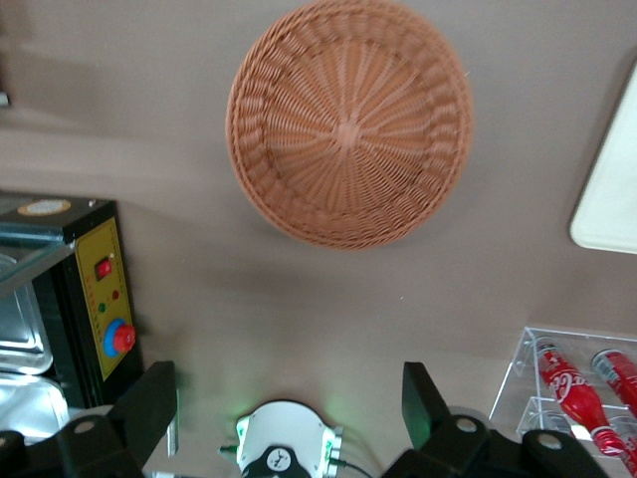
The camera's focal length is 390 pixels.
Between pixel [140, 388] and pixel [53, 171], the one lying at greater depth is pixel [53, 171].
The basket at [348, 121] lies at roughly 49.5 centimetres from the camera.
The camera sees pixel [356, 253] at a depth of 58.1 centimetres.
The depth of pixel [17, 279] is 39.3 centimetres.
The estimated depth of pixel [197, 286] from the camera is 62.4 centimetres.
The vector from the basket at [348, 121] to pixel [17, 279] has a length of 41.0 centimetres.
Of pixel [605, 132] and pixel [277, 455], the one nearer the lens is pixel [605, 132].
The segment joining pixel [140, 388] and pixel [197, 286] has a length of 51.9 centimetres.
